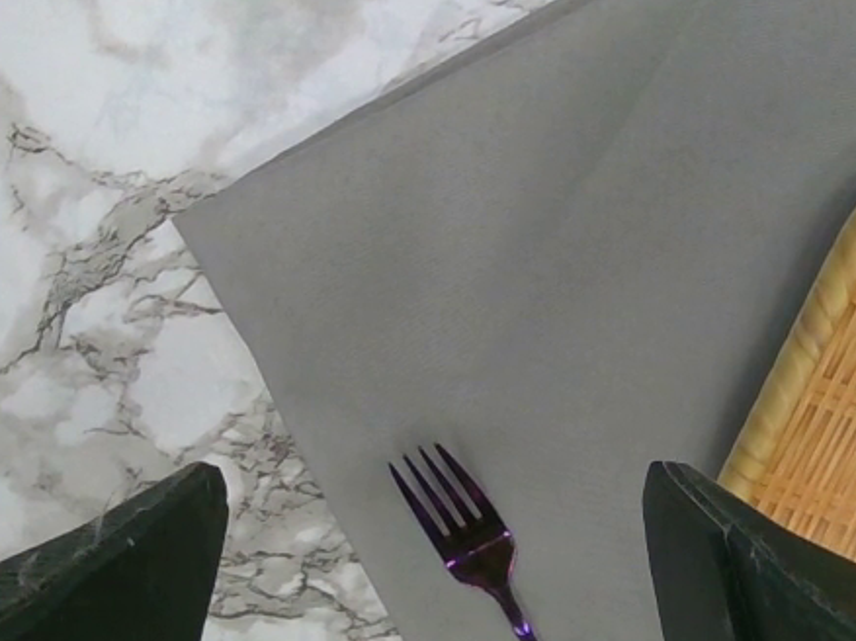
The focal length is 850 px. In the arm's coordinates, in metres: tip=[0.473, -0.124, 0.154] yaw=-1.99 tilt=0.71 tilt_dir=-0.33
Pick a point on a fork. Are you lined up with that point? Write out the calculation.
Fork: at (483, 561)
Going straight down, the gripper lands at: (480, 371)
Error right in the picture ≈ 0.002 m
Error up in the picture ≈ -0.065 m
Picture right, in the arm's axes = (cos(yaw), sin(yaw)) = (cos(-1.99), sin(-1.99)) = (-0.407, -0.913)
Picture up, in the arm's axes = (-sin(yaw), cos(yaw)) = (0.913, -0.407)
Move = error right · picture right + error up · picture up = 0.002 · (-0.407, -0.913) + (-0.065) · (0.913, -0.407) = (-0.060, 0.025) m
Goal = tip + move = (0.473, -0.124) + (-0.060, 0.025) = (0.413, -0.099) m
Distance to move = √((-0.060)² + 0.025²) = 0.065 m
Lined up (within 0.02 m)? 0.065 ≥ 0.02, so no
